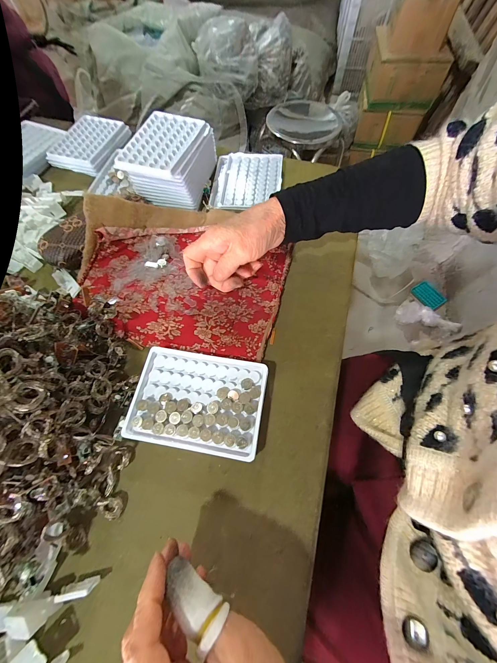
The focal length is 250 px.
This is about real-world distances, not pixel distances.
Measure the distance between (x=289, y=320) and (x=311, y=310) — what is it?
0.03 meters

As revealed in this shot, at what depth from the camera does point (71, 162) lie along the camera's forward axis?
0.43m

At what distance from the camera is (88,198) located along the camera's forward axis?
0.32 m

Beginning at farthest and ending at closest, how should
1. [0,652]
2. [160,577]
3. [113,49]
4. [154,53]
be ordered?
[113,49] > [154,53] > [0,652] > [160,577]

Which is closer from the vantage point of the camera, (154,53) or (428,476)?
(428,476)

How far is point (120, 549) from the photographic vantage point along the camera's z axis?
0.742 ft

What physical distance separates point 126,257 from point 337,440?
1.319ft

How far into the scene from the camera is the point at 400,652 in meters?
0.23

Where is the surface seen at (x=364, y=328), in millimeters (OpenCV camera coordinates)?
(523, -14, 1142)

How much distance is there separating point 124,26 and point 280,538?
210.3 centimetres

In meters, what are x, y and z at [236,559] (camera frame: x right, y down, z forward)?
(-0.011, 0.201, 0.223)

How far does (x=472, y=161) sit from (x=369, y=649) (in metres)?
0.47

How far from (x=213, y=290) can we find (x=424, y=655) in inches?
16.21

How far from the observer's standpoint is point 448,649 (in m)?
0.22

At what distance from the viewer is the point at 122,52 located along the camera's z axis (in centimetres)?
119.2

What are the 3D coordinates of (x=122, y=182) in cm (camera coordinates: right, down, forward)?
(-20.7, -24.5, 41.6)

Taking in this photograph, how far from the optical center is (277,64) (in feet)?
3.69

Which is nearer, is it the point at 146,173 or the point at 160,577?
the point at 160,577

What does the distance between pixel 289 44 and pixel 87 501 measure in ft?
5.61

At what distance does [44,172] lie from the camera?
44.1cm

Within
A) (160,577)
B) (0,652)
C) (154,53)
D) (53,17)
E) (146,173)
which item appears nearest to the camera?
(160,577)

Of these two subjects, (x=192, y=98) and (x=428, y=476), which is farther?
(x=192, y=98)

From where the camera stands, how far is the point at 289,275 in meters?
0.35
